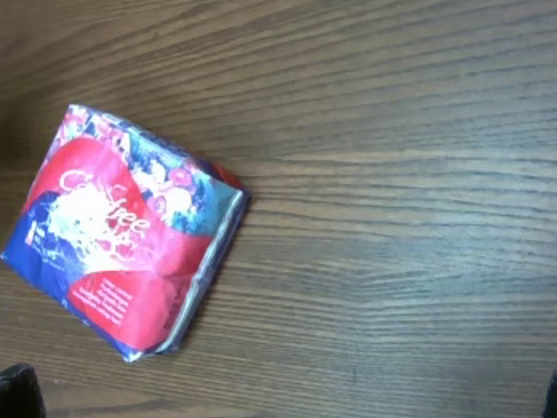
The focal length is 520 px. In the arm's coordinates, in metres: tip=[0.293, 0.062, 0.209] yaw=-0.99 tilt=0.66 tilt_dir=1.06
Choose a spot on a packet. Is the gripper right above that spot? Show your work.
Packet: pixel (132, 213)
Going straight down, the gripper lands at: (418, 317)
Gap right in the image ≈ -0.158 m
Gap up in the image ≈ 0.060 m
Image right, in the arm's axes = (cos(yaw), sin(yaw)) = (cos(-0.99), sin(-0.99)) = (0.549, -0.836)
Image up, in the arm's axes = (-sin(yaw), cos(yaw)) = (0.836, 0.549)
Move = gap right × image right + gap up × image up = -0.158 × (0.549, -0.836) + 0.060 × (0.836, 0.549) = (-0.037, 0.165) m
New position = tip + move = (0.293, 0.062) + (-0.037, 0.165) = (0.256, 0.227) m
Distance to move = √((-0.037)² + 0.165²) = 0.169 m
Lined up (within 0.02 m)? 0.169 ≥ 0.02, so no
